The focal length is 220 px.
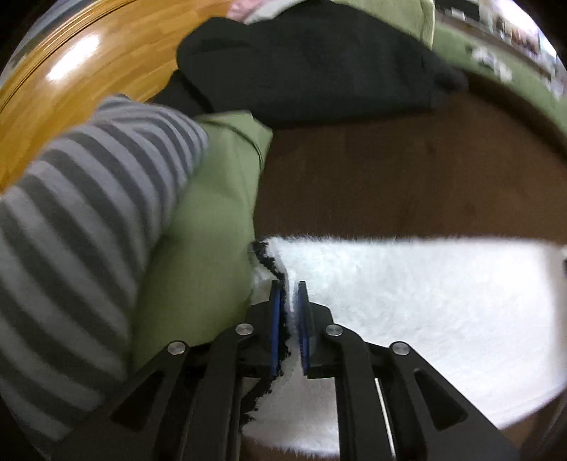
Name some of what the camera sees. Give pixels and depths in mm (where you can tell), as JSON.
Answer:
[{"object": "light green cloth", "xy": [209, 212], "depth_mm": 133}, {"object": "white fluffy garment", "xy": [407, 301], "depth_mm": 106}, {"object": "grey striped cloth", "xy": [78, 212]}]

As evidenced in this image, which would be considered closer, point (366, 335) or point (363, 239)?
point (366, 335)

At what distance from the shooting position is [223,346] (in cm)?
6.4

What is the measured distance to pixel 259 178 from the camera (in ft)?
0.630

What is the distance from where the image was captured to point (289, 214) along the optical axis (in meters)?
0.166

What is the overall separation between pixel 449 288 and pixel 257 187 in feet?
0.554

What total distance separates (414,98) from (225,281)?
0.305 m

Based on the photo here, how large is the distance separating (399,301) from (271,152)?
0.583 ft

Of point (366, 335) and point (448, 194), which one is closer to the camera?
point (366, 335)

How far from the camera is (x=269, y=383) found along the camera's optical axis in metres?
0.091

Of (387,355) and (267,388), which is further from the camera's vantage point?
(267,388)

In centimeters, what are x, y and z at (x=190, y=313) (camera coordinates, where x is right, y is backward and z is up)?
(-5.0, -10.1, -4.1)

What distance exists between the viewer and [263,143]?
0.675 feet

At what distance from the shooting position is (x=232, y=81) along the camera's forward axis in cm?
21.9

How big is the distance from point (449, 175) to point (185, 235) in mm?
236

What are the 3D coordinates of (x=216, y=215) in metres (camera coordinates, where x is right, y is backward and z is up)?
(-0.044, -0.134, 0.013)

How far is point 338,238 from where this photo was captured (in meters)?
0.150

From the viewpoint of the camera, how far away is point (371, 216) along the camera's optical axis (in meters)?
0.155
